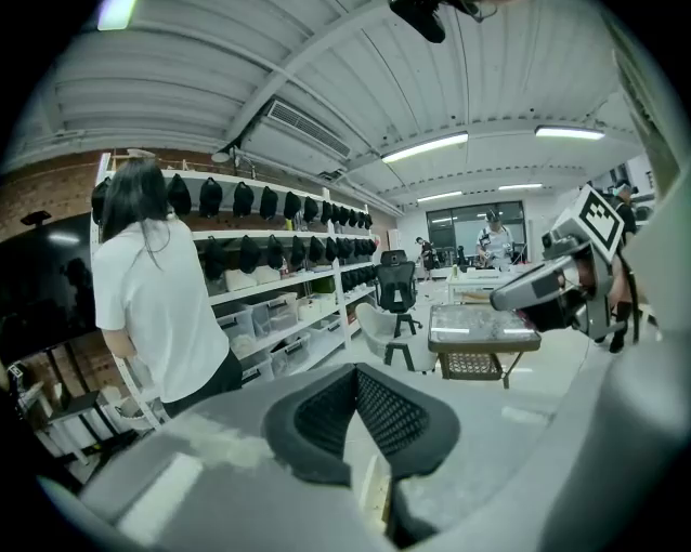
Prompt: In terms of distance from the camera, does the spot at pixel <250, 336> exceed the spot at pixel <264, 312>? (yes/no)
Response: No

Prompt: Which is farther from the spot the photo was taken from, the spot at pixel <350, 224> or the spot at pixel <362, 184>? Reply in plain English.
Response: Of the pair the spot at pixel <350, 224> and the spot at pixel <362, 184>, the one farther out is the spot at pixel <362, 184>.

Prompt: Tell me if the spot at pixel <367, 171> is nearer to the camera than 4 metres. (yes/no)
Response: Yes

